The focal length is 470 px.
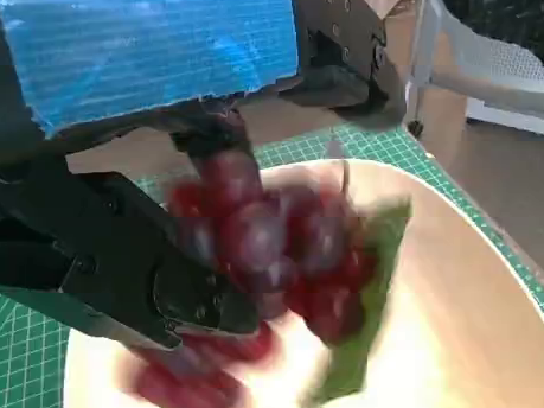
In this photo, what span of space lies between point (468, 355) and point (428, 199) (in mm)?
97

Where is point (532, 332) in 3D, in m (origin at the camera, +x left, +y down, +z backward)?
(-0.134, 0.066, -0.233)

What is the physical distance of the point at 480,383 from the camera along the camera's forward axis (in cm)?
25.6

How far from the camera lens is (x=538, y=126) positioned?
5.261 ft

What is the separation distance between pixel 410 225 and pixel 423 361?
0.085 m

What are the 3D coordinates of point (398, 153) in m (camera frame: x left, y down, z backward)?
(-0.118, -0.047, -0.424)

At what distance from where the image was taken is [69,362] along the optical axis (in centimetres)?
23.2

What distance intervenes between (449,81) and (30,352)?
1.111 metres

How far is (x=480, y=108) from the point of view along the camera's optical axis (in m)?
1.677

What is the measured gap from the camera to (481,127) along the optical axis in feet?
5.593

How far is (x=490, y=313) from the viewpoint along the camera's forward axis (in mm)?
258

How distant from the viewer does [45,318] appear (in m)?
0.326

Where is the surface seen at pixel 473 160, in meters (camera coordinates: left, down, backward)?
(-0.702, -0.150, -1.573)

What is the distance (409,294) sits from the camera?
0.997 ft

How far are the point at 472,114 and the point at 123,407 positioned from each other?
1.734 m

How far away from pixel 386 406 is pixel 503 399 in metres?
0.061

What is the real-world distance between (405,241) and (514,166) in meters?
1.436

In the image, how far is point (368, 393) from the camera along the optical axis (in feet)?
0.872
